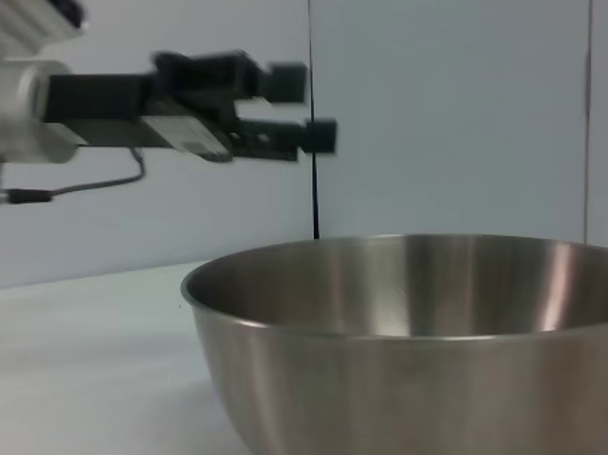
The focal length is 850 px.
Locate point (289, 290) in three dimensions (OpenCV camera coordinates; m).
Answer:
(-0.009, 0.037, 0.500)

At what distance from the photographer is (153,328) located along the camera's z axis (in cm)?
70.3

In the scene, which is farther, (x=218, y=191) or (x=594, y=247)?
(x=218, y=191)

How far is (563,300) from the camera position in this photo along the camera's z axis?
464mm

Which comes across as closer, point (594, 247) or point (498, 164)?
point (594, 247)

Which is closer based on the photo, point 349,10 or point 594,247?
point 594,247

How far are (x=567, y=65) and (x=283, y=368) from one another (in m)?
0.48

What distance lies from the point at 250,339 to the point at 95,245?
603 mm

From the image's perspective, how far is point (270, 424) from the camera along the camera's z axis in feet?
1.19

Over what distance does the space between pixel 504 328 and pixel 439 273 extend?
51 mm

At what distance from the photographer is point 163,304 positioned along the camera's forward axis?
77.9 cm

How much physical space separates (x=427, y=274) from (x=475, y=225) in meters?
0.33

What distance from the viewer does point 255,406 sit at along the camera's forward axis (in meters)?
0.37

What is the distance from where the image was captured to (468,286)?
0.51m

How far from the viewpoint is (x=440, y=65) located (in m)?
0.84

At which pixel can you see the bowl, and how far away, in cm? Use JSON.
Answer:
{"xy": [443, 370], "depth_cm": 31.8}

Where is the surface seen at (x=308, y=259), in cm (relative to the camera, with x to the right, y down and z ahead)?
(0.3, 1.9, 51.1)

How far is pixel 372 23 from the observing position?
923 millimetres
